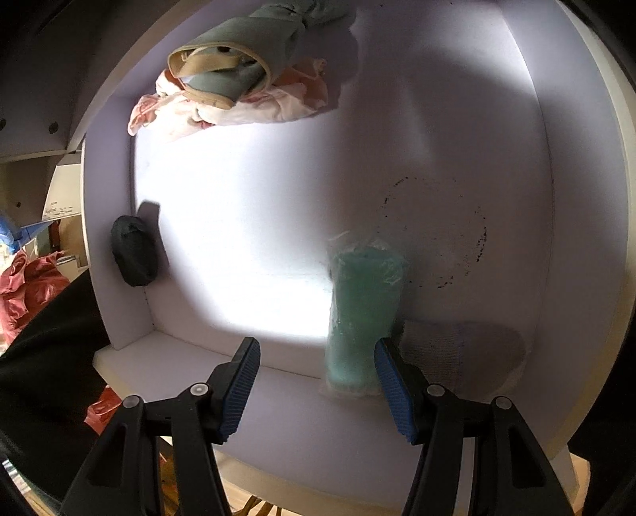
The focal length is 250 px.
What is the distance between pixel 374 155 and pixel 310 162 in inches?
2.18

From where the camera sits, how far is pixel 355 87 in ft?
0.526

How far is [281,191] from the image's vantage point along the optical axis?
21.2cm

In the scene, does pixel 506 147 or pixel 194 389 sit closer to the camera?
pixel 194 389

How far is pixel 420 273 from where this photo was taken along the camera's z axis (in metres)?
0.189

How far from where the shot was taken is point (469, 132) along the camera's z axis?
14.0cm

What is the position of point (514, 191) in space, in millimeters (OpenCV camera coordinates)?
(159, -68, 139)

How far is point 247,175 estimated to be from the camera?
0.218m

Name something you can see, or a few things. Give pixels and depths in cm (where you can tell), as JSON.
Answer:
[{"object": "white box", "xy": [537, 199]}, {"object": "grey-green garment", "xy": [243, 60]}, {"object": "pink-white cloth", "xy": [239, 107], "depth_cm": 14.9}]

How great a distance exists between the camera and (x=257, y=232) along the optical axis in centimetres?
22.9

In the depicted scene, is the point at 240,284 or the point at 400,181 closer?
the point at 400,181

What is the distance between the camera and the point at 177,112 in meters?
0.175

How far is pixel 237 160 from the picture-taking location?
21.7cm

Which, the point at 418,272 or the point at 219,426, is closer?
the point at 219,426

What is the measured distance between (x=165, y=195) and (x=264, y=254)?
0.510 feet

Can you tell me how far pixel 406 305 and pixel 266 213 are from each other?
6.03 inches

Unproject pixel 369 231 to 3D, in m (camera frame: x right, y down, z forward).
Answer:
(0.043, -0.037, 0.194)

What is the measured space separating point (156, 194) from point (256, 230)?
0.523ft
